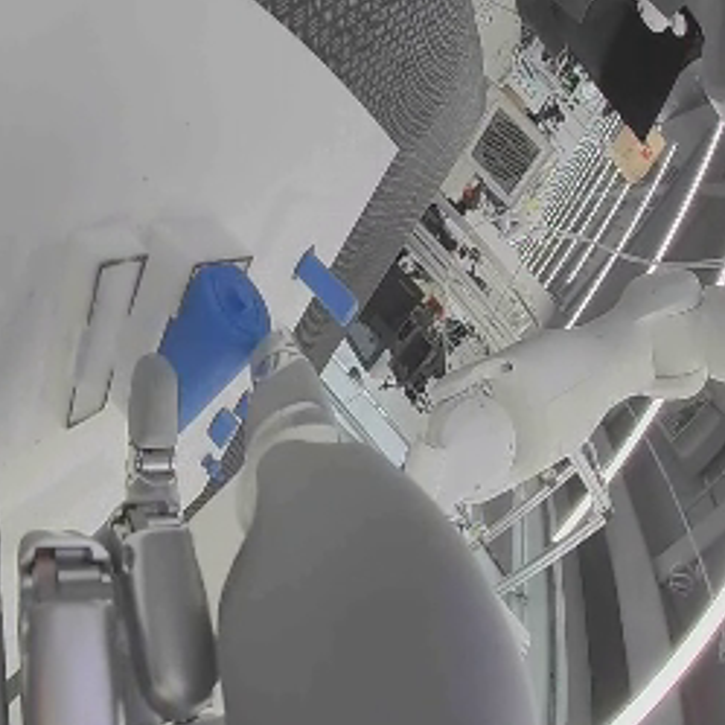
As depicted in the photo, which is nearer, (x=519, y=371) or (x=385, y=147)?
(x=385, y=147)

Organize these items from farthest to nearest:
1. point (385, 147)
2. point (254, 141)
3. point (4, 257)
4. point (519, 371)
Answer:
point (519, 371)
point (385, 147)
point (254, 141)
point (4, 257)

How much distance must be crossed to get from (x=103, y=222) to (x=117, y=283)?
0.015 meters

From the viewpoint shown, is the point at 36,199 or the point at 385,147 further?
the point at 385,147

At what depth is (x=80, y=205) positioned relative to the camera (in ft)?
0.268

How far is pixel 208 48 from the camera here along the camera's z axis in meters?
0.098

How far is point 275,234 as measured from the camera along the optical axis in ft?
0.653

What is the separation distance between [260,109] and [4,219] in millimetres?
95

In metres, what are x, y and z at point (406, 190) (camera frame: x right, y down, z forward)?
(0.053, -0.150, 0.437)

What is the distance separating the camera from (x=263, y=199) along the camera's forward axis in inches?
6.73

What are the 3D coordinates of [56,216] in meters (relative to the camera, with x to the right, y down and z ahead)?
(-0.071, -0.034, 0.076)

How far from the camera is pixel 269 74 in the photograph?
12.9cm

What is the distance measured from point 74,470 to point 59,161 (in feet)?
0.361

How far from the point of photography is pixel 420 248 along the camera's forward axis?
1315 millimetres

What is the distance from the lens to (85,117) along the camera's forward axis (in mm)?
72

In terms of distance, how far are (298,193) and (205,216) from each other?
2.84 inches

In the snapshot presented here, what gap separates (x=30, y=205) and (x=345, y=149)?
182 mm

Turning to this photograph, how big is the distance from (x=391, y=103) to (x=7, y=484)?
0.895ft

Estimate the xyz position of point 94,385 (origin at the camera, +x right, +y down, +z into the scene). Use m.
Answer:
(-0.090, 0.003, 0.114)

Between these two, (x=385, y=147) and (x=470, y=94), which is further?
(x=470, y=94)

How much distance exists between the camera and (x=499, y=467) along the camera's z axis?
38.2 cm

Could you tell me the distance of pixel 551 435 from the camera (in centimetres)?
40.2

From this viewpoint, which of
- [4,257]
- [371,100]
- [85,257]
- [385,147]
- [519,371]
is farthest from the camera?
[519,371]
